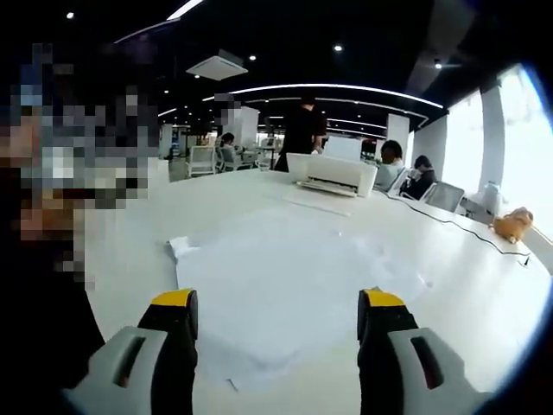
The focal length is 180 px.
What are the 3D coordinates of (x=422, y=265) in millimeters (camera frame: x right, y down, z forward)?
(287, 109, 260)

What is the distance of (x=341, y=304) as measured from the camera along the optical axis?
188mm

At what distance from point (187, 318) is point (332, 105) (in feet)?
20.57

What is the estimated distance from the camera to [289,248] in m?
0.31

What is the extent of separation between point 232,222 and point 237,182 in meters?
0.43

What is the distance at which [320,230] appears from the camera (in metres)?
0.39

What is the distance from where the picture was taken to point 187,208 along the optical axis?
1.487 feet

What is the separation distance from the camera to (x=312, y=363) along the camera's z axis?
118 millimetres

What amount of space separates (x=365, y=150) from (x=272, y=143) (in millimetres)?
3480

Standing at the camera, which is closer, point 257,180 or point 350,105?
point 257,180

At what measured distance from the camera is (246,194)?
62.1cm

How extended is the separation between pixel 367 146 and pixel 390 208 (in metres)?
5.63

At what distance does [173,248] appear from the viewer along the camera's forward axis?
0.26 m

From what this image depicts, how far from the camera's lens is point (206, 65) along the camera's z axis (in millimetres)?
2269

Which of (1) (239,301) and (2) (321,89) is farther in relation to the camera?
(2) (321,89)

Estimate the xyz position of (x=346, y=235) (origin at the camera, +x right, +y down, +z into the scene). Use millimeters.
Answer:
(153, 56, 377)

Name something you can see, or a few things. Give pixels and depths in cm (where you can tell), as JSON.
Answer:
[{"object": "printer", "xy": [333, 175], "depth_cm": 79.6}, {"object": "white bench", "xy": [484, 295]}]

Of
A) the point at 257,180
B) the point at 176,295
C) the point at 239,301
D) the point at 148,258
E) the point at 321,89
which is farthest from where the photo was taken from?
the point at 321,89
